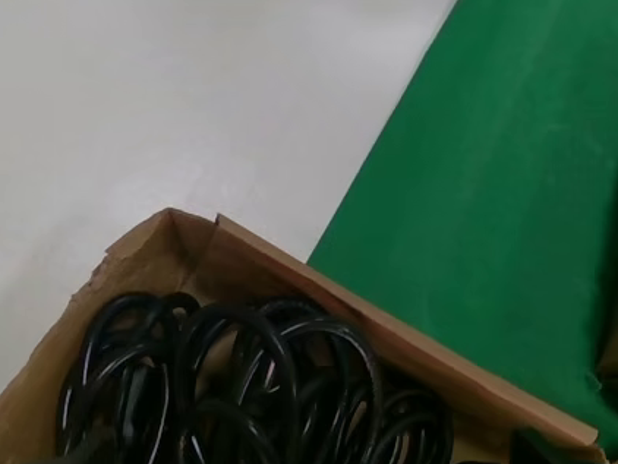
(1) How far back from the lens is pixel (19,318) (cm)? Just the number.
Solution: 24.7
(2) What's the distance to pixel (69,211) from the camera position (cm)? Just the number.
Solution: 26.8
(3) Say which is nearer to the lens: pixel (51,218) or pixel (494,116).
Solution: pixel (51,218)
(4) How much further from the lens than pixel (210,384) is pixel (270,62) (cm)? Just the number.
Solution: 8.7
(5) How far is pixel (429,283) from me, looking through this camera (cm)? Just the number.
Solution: 29.8
